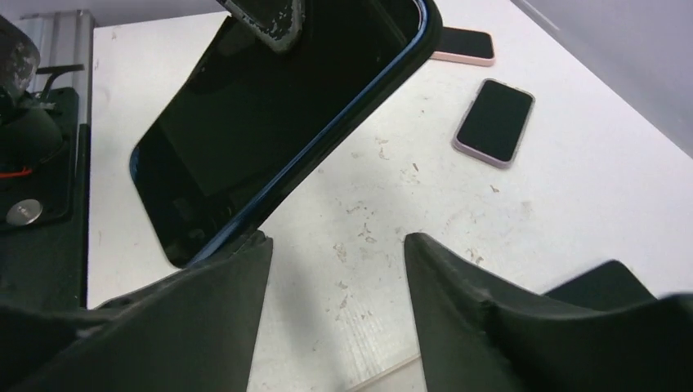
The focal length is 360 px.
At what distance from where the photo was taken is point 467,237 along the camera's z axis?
0.365 m

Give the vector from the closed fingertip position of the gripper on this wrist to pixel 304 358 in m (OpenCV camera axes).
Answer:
(-0.030, 0.116, 0.142)

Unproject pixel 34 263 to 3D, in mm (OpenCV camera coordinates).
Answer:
(-282, 62, 320)

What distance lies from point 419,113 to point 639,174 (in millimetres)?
277

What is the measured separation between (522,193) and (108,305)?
415mm

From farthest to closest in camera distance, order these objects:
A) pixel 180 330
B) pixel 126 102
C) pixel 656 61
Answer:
pixel 656 61, pixel 126 102, pixel 180 330

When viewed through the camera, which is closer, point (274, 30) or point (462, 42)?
point (274, 30)

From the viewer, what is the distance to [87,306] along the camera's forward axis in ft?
0.996

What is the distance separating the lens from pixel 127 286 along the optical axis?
1.036ft

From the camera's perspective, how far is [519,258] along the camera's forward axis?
355 millimetres

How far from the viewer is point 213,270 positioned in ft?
0.315

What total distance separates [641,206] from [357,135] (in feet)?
1.106

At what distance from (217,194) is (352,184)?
257 mm

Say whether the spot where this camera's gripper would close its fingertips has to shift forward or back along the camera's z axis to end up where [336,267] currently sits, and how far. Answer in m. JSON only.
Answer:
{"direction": "forward", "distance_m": 0.188}

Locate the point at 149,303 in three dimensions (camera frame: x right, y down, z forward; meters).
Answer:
(-0.040, 0.022, 0.072)

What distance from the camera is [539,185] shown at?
40.9 cm

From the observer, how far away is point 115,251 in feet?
1.093

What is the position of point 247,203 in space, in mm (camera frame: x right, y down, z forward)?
(-37, 3, 137)

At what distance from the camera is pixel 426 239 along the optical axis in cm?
12.9

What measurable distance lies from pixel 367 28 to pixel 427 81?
413 mm

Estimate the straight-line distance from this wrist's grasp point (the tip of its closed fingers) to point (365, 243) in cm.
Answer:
20.8

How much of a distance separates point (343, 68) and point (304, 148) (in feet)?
0.102

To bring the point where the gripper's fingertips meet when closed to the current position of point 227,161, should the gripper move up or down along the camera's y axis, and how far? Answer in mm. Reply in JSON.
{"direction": "up", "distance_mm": 32}

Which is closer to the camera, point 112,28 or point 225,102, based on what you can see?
point 225,102

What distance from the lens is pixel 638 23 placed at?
1.639 ft

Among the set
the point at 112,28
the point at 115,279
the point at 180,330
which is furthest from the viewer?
the point at 112,28

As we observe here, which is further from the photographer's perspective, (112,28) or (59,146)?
(112,28)
